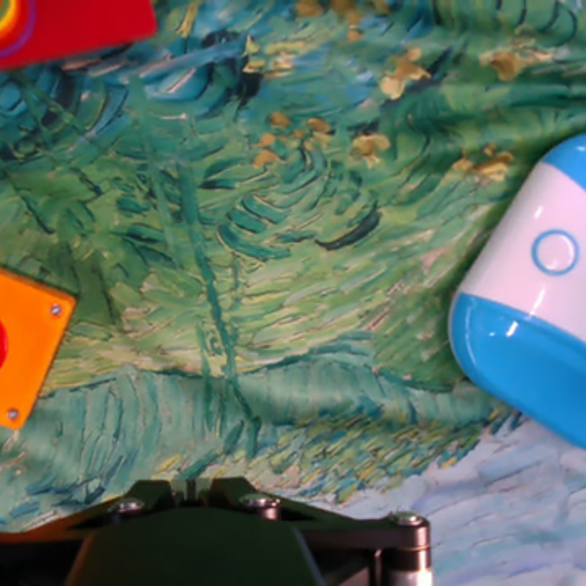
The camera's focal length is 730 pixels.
How wide is the button, for grasping purposes in inches? No need to be exact. Answer: 1
I want to know how far the button is from the camera. In inches, please. No need to be exact. Answer: 17
